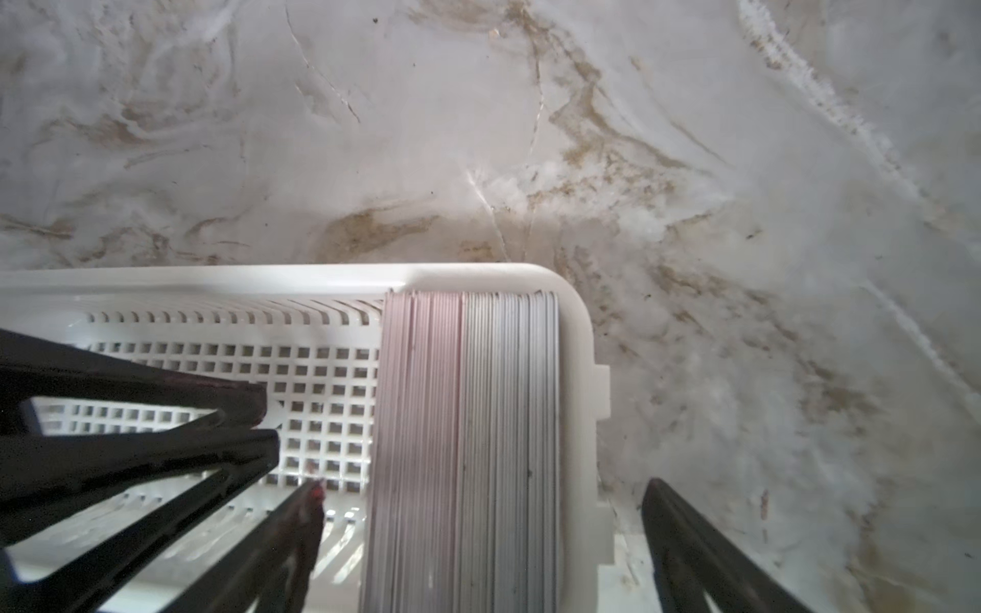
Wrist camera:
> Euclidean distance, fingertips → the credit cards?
Close to 2.5 centimetres.
